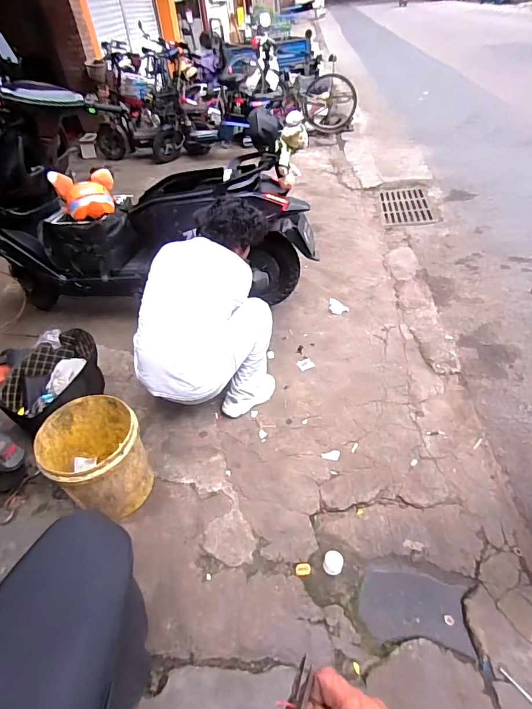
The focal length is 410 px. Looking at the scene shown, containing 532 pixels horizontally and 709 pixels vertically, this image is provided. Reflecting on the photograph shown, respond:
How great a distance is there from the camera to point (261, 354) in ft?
5.673

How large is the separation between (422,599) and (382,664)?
22.9cm

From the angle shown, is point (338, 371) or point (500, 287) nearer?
point (338, 371)

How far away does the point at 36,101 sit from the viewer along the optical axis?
1.656 m

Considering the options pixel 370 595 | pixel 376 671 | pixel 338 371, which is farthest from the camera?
pixel 338 371

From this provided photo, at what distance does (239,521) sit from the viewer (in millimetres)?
1430

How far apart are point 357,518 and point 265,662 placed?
0.527 metres

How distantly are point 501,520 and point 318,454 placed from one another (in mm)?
661

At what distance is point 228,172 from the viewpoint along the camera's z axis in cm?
183.2

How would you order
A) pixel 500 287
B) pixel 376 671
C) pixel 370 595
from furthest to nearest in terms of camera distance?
pixel 500 287 → pixel 370 595 → pixel 376 671

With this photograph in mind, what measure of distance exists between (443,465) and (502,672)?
0.643 metres

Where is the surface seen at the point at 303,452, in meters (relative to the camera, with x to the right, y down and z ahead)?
(0.149, 0.389, 1.628)

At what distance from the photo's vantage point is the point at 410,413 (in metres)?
1.747

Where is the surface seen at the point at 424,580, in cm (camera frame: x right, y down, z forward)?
(50.1, 71.3, 129.0)

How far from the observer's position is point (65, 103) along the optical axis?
172.3cm

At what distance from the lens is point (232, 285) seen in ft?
5.184

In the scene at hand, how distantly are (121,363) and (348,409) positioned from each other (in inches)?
44.69

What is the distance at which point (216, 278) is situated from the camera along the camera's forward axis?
1.552 m

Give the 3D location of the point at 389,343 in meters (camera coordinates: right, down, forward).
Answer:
(0.626, -0.057, 2.075)

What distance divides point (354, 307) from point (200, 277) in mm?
1028

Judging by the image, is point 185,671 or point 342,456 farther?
point 342,456

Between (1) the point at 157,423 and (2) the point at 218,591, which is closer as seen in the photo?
(2) the point at 218,591

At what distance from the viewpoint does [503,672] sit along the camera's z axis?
1.099 m
